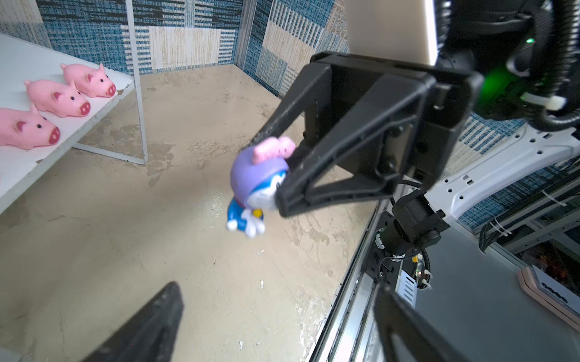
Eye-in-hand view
[request] what depth is pixel <515, 41> at
Tell me briefly.
[reply] Pixel <515, 41> lies at roughly 0.155 metres from the camera.
[request] Compute the norm of the vector from the purple-hooded figurine seen at <257, 184> to pixel <336, 334>. Answer in a sentence.
[reply] The direct distance between the purple-hooded figurine seen at <257, 184> and pixel <336, 334> works out to 0.363 metres.
[request] Is distance camera to pixel <96, 98> smaller than 0.1 metres?
[reply] nope
[request] please estimate depth for the purple-hooded figurine seen at <257, 184>
Answer in a sentence.
[reply] In camera coordinates, the purple-hooded figurine seen at <257, 184> has a depth of 0.089 metres.
[request] How much further from the lens than pixel <338, 134> is pixel <152, 127>? Tell me briefly.
[reply] The extra depth of pixel <152, 127> over pixel <338, 134> is 0.376 metres.
[request] Checking: how far is pixel <206, 198> from pixel <515, 41>? Tell me briefly.
[reply] The distance separating pixel <206, 198> and pixel <515, 41> is roughly 0.430 metres.
